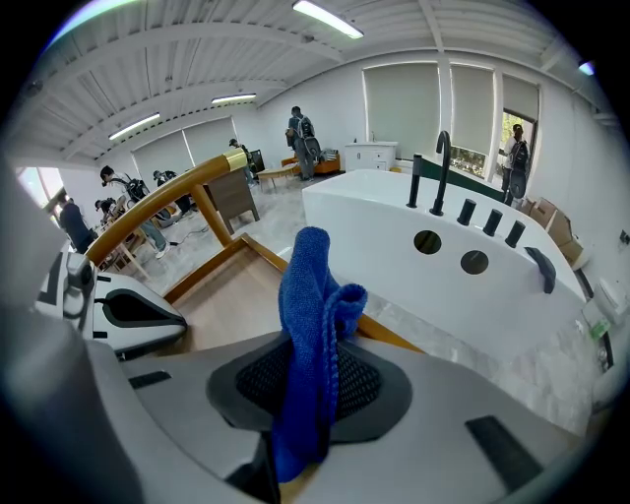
1. how far past the blue cloth at pixel (309, 294) is the spot at pixel (338, 130), depth-wise
In inches, please.
Approximately 105.3 inches
2. Distance of the spot at pixel (254, 282) from the lens (inches)?
Approximately 6.8 inches
3. Give the depth of the spot at pixel (266, 269) relative to the camera. In inches, please.
Approximately 7.3 inches
4. Out of the spot at pixel (295, 309) and the spot at pixel (370, 167), which is closer in?
The spot at pixel (295, 309)
5. Report the depth value at the spot at pixel (353, 141). In inches, please.
Approximately 107.9 inches
6. depth of the spot at pixel (427, 159)
In inches, please.
Approximately 51.0 inches
